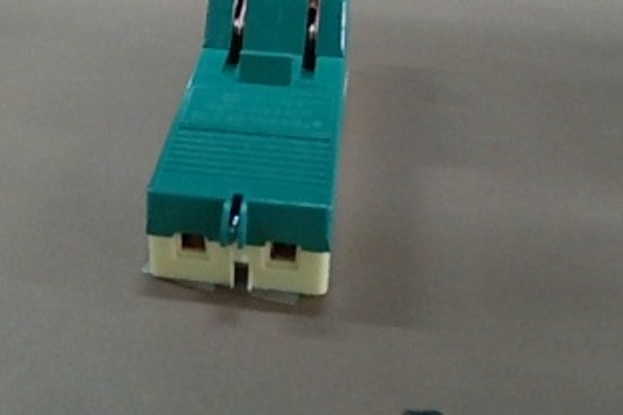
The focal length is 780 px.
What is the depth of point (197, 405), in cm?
16.4
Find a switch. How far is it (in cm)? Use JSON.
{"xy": [251, 129], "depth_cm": 20.1}
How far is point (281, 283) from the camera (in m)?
0.188
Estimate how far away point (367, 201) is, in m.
0.222
